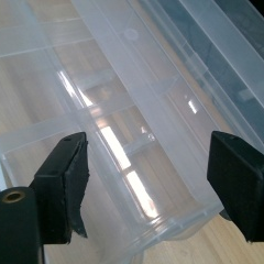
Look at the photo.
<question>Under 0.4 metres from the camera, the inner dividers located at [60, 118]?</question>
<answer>yes</answer>
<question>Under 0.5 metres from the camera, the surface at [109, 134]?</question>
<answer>yes</answer>
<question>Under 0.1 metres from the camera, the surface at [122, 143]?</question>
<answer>no</answer>
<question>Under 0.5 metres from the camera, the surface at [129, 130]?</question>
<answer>yes</answer>
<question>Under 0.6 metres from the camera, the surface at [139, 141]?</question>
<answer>yes</answer>
